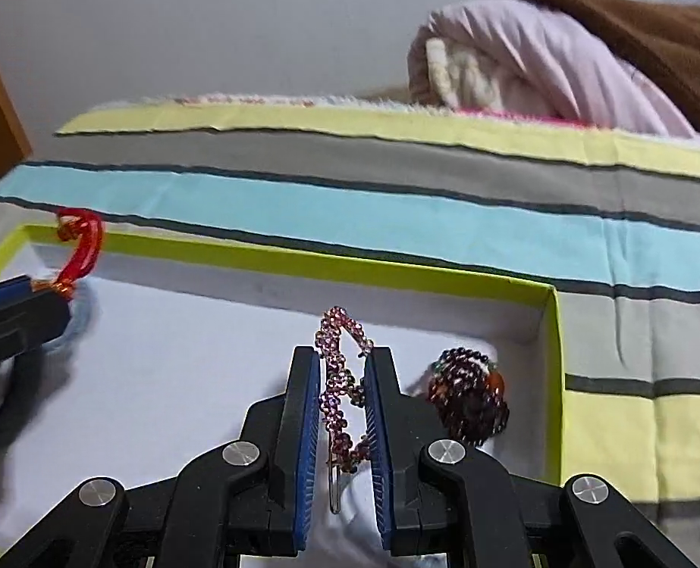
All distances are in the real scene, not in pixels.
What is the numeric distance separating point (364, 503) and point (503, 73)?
0.481m

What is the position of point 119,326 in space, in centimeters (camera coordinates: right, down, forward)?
(-11.0, 2.2, 20.4)

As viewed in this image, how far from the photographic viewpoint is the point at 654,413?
0.147 meters

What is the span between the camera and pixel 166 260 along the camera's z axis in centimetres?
20.4

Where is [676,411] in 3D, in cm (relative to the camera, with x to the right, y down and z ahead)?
(12.6, 5.2, 14.4)

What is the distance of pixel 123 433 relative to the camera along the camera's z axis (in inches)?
6.56

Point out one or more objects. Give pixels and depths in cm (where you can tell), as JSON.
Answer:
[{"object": "dark beaded hair tie", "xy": [467, 401]}, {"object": "pink rhinestone hair clip", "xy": [342, 382], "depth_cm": 13.2}]

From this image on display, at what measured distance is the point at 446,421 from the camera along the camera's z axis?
14.6 cm

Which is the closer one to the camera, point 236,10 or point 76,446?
point 76,446

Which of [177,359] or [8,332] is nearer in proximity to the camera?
[8,332]

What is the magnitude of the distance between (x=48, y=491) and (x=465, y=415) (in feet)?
0.539

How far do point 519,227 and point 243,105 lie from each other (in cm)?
24.0

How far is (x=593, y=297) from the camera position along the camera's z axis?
0.624ft

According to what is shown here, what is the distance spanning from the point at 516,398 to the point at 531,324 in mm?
28

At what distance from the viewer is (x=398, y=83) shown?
1.259 metres

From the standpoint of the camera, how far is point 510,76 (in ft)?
1.519

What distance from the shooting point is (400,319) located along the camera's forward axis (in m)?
0.185

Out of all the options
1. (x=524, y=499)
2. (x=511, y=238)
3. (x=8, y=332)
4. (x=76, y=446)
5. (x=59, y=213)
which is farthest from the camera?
(x=59, y=213)
